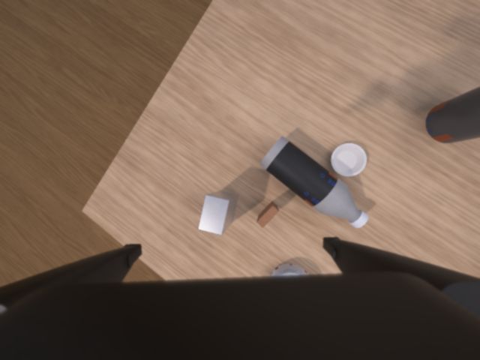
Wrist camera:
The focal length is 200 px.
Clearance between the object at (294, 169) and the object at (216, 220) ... 7 cm
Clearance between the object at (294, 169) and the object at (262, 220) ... 4 cm
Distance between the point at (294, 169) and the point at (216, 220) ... 15 cm
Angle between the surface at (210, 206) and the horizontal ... 0°
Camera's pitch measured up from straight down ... 8°
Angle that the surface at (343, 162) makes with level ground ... 0°
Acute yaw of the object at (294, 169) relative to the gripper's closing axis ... 40°
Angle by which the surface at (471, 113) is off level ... 90°
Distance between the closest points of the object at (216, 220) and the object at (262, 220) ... 5 cm
